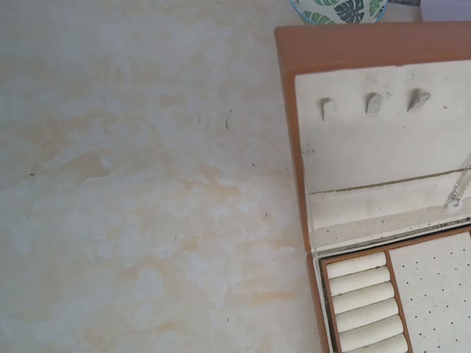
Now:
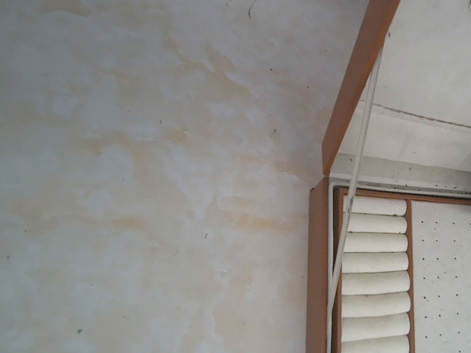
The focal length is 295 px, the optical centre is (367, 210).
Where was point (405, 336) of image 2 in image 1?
out of view
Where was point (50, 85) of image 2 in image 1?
[93, 236]
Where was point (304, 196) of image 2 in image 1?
[302, 262]
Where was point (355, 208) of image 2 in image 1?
[339, 272]
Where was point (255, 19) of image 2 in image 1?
[232, 128]
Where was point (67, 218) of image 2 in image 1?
[122, 335]
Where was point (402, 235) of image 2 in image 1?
[387, 283]
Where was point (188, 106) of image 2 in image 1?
[194, 217]
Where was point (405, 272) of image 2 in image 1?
[396, 316]
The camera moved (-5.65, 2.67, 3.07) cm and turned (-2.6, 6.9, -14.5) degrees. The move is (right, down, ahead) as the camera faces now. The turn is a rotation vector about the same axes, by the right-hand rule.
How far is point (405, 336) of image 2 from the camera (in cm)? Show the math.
Same point in image 1: out of view, so can't triangulate
Depth ≈ 22.3 cm
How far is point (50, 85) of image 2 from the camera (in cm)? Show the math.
Same point in image 1: (93, 236)
Lens distortion: small, but non-square pixels can throw off triangulation
Depth ≈ 21.3 cm
